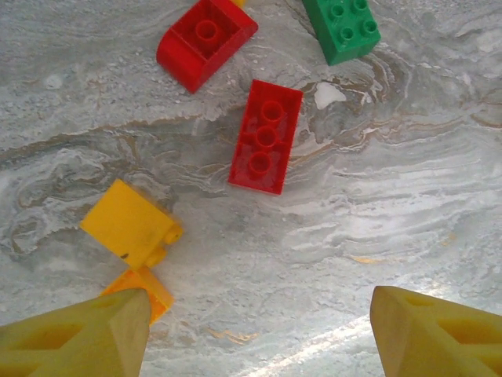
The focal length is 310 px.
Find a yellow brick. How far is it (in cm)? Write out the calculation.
Pixel: (126, 223)
Endpoints: (99, 201), (165, 253)
Apparent span = sqrt((165 - 99)^2 + (253 - 201)^2) = 84 px
True span: about 4.7 cm
Distance = focal length * true span / apparent span = 310 * 4.7 / 84 = 17.3 cm
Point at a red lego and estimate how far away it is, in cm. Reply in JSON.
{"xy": [209, 33], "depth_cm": 19.1}
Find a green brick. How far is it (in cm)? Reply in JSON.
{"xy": [346, 27], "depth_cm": 19.2}
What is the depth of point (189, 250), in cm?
19.2
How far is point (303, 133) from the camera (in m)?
0.206
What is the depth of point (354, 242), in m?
0.201
